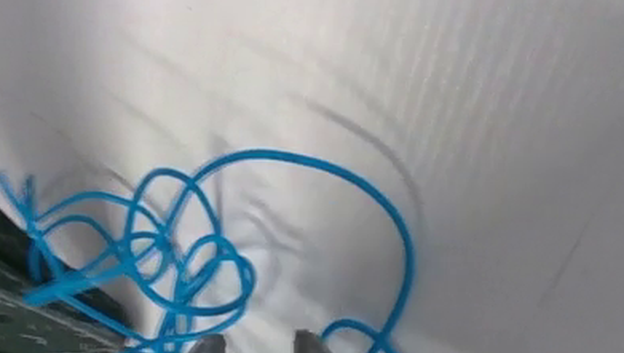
The depth of point (286, 219) is 6.3in.
Of the pair point (530, 273) and point (205, 42), the one farther out is point (205, 42).
The range from the camera to point (211, 66) is 6.6in.
The z-distance from the camera to point (463, 131) is 5.1in.
The camera's distance to point (391, 294) comes out to 5.7in.
